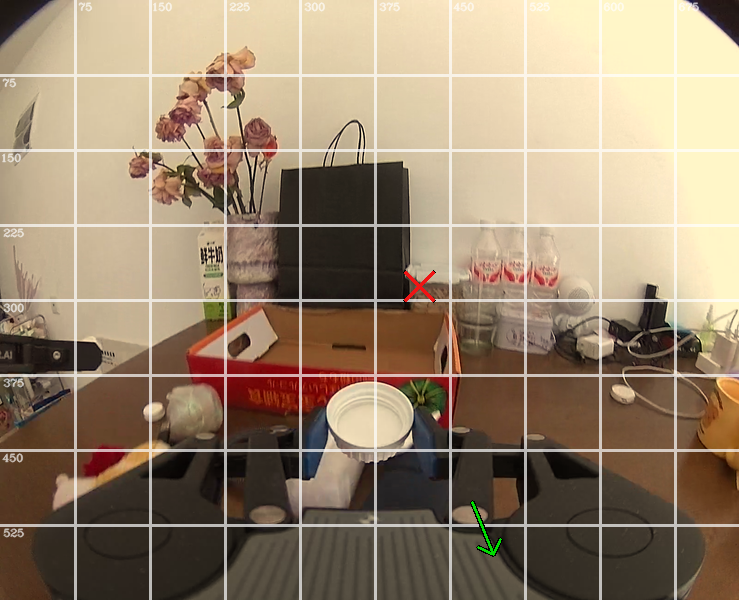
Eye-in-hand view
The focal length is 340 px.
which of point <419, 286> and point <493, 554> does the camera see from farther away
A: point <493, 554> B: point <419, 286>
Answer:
B
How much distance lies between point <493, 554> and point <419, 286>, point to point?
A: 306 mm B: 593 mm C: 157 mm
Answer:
B
